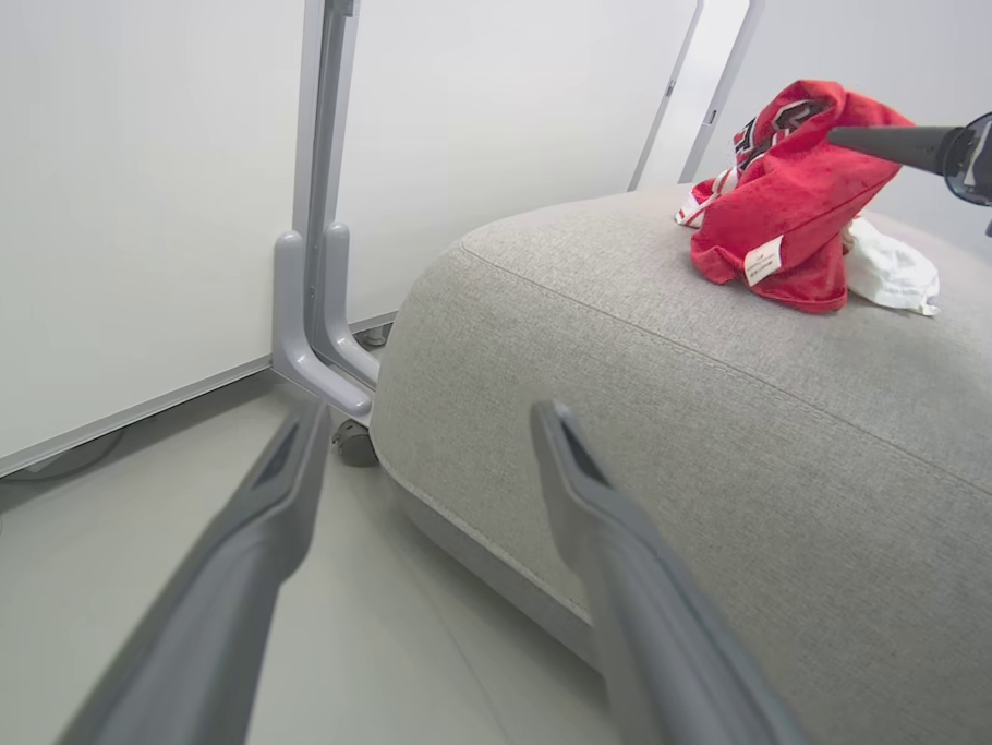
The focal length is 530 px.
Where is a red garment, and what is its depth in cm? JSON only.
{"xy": [786, 196], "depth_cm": 33.5}
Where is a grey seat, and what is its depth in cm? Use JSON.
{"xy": [730, 458], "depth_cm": 30.7}
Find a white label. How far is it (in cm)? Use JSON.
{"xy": [761, 261], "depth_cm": 34.2}
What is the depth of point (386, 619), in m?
0.502
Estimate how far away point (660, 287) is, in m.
0.364
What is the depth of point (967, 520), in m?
0.255
